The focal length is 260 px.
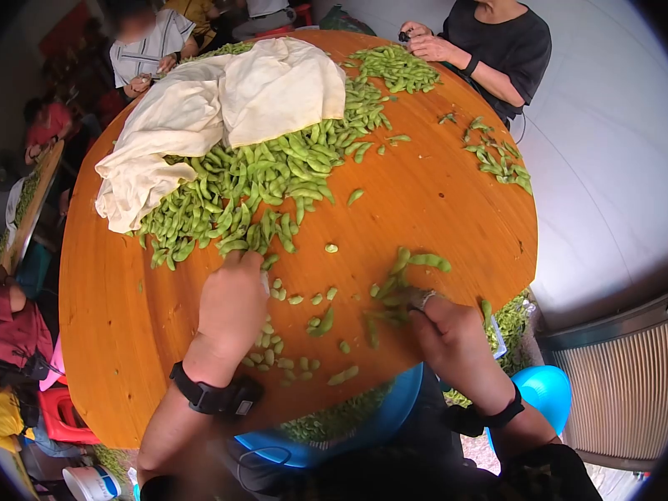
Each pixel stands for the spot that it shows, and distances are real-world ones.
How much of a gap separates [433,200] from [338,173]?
15.3 centimetres

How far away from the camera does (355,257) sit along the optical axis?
33.7cm

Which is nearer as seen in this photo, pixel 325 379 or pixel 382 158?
pixel 325 379

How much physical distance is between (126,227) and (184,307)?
0.195m

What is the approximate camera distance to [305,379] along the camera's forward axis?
0.912 ft

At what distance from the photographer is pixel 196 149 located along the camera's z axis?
1.050 feet

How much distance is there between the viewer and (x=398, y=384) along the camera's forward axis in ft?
1.424

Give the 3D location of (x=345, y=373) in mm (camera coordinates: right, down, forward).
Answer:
(15, 144, 278)

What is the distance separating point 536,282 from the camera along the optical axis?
1046mm

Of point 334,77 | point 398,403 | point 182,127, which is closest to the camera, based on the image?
point 182,127

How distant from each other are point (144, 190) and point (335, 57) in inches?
22.85

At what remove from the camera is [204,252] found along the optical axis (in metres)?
0.356

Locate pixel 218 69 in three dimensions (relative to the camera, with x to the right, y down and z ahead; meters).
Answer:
(-0.245, -0.391, 0.409)

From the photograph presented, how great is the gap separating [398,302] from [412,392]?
0.219m

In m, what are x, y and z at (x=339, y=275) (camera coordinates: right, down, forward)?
(0.007, 0.032, 0.330)

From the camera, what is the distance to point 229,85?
338 millimetres

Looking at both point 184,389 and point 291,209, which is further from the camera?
point 291,209

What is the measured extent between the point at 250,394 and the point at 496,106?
0.974 m

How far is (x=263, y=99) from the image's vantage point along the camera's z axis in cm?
32.5

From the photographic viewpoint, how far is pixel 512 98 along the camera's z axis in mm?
522

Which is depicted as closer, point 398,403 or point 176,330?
point 176,330

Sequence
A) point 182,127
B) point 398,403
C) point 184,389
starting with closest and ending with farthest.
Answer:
point 184,389, point 182,127, point 398,403

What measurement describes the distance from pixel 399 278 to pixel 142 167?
40.4 centimetres
